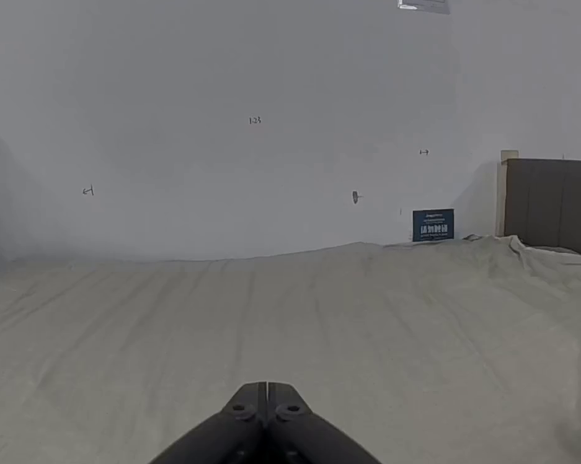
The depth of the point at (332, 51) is 1.134m.
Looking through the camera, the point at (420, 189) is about 1.248m away.
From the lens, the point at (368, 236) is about 1.264m away.
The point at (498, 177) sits 1.234m from the camera.
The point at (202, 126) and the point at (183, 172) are 0.174m apart.
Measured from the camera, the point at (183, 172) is 1.175m away.
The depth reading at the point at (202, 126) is 1.151m.
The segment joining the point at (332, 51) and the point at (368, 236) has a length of 0.679m.
